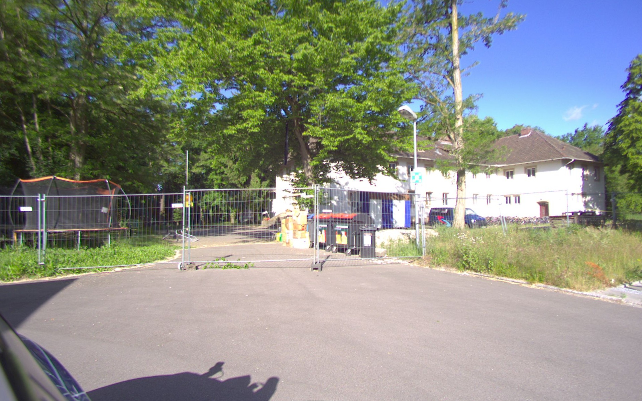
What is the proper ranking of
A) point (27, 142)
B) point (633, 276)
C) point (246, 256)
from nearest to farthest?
point (633, 276) → point (246, 256) → point (27, 142)

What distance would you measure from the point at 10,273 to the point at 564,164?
155 feet

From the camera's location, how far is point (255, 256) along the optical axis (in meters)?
11.3

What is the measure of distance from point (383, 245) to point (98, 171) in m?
18.9

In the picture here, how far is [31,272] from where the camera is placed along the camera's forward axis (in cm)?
791

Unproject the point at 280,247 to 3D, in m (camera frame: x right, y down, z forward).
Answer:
(-1.61, 2.09, 15.02)

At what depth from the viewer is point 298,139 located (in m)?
16.2

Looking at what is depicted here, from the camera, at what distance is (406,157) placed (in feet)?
119

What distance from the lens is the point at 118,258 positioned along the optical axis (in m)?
10.3

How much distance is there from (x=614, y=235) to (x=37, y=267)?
1494cm

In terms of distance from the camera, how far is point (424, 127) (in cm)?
1864

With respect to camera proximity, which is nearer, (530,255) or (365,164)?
(530,255)

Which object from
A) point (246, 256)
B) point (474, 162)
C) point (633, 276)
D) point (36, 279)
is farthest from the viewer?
point (474, 162)

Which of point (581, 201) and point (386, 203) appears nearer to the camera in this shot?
point (386, 203)

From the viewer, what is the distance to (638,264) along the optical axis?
7459 mm

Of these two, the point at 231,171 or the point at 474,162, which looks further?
the point at 231,171

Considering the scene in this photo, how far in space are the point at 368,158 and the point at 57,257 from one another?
42.9 ft

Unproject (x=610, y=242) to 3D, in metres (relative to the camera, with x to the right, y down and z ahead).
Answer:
(6.96, 0.98, 7.89)

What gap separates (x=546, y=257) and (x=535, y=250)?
1.47m

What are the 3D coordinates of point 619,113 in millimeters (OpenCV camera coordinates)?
(33496, -9233, 36771)

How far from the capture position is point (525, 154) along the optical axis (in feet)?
139

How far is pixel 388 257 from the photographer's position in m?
10.9

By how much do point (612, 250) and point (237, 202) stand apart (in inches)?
1426
